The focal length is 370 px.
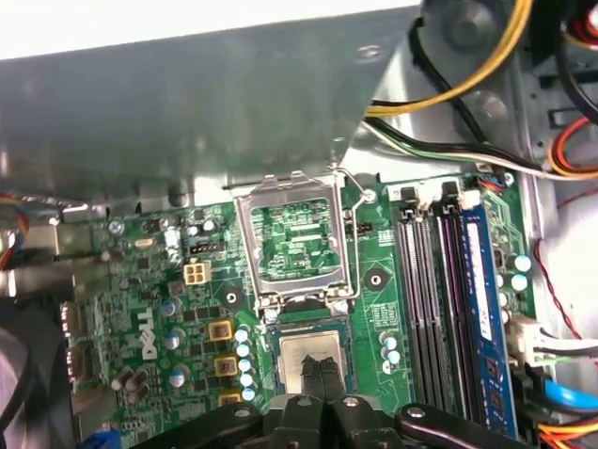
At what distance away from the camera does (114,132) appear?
3.61 inches

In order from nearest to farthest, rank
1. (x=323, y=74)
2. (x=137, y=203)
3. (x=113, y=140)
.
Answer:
(x=323, y=74)
(x=113, y=140)
(x=137, y=203)

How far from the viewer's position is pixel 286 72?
71 mm

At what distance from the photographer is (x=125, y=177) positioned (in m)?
0.14

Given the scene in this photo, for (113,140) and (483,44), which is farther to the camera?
(483,44)

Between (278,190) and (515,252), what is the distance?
127 mm

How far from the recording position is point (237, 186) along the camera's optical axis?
0.20 m

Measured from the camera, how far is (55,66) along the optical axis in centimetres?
5.8

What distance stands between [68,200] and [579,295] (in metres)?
0.27

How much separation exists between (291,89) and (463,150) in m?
0.14

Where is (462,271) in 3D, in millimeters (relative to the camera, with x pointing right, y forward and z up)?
(82, 185, -24)

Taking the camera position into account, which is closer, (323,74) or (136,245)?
(323,74)

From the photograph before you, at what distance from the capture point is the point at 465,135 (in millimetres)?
204

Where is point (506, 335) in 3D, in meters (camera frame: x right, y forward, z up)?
(0.104, 0.184, -0.056)

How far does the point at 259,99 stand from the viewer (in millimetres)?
82

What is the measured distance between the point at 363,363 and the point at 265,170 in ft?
0.36

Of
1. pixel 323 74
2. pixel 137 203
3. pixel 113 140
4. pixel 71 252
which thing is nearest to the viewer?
pixel 323 74

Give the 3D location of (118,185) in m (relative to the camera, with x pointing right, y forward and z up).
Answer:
(-0.078, 0.160, 0.017)

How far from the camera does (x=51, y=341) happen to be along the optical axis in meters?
0.14

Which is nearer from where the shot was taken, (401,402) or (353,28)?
(353,28)

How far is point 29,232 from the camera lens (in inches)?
6.47

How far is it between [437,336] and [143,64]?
177 mm

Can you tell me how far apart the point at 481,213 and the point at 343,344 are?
9.1 cm
